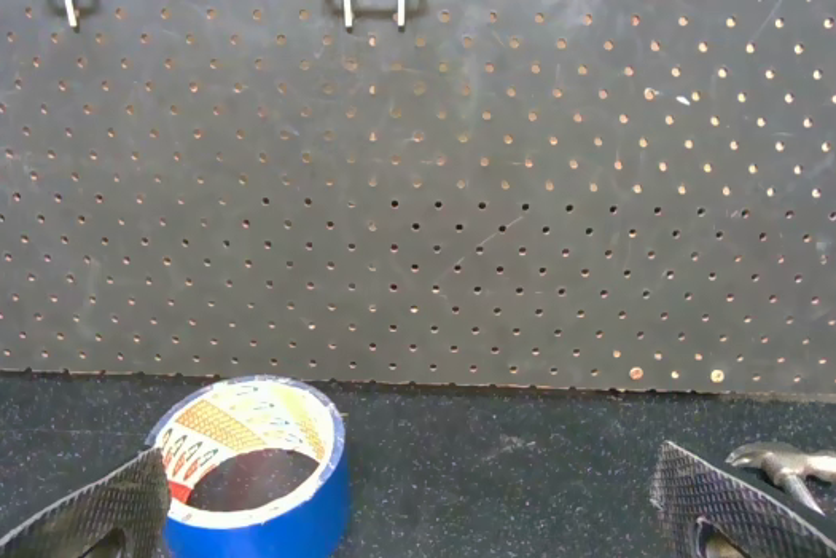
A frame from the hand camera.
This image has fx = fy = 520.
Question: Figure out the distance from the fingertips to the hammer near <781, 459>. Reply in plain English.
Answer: About 25.4 cm.

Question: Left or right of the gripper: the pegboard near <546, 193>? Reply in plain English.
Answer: Confirmed: right.

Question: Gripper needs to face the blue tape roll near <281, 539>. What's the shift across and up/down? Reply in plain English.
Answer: That's 5.3 cm left and 11.0 cm down.

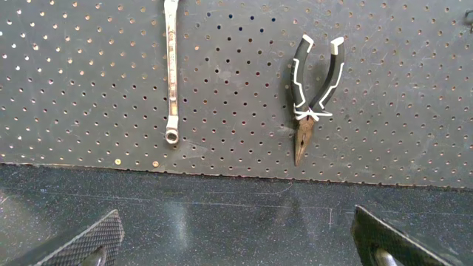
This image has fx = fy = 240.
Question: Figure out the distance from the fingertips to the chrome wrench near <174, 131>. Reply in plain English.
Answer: About 22.4 cm.

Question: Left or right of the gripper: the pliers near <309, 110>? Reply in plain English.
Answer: Confirmed: right.

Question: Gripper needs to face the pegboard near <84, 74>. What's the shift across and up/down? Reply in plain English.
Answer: That's 19.7 cm left and 0.8 cm up.

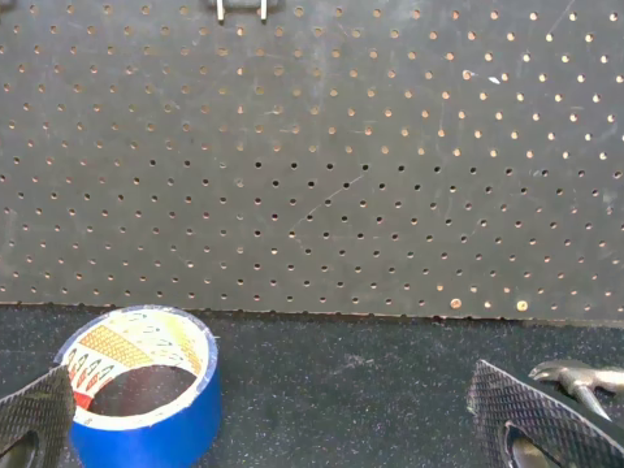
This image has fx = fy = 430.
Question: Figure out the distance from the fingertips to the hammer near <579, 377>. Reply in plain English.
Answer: About 25.3 cm.

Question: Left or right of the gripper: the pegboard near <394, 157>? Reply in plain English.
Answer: Confirmed: right.

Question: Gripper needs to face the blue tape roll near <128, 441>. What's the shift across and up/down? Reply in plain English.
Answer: That's 6.9 cm left and 10.3 cm down.

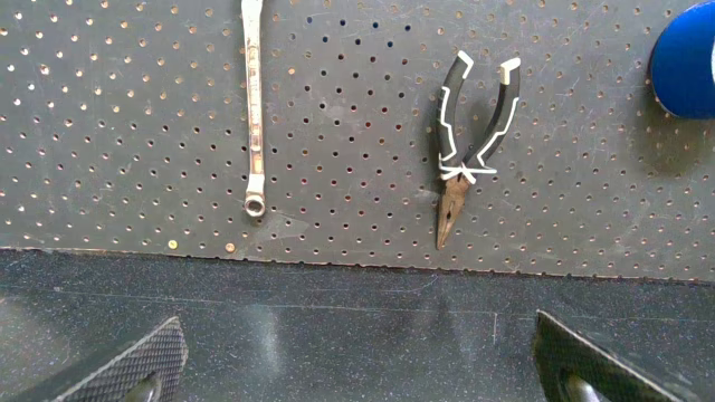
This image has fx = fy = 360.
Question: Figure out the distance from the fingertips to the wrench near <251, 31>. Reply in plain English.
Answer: About 24.8 cm.

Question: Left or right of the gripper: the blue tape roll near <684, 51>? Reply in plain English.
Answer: Confirmed: right.

